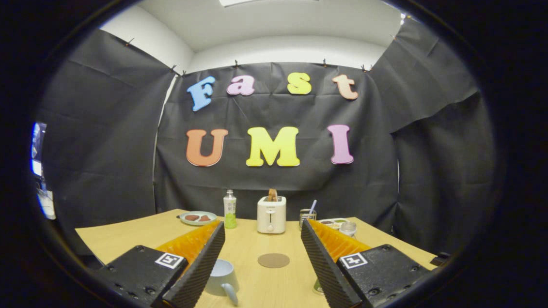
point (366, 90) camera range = 993 millimeters
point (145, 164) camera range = 865 millimeters
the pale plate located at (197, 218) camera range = 675 millimeters
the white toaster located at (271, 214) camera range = 611 millimeters
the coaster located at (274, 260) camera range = 365 millimeters
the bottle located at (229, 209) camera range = 661 millimeters
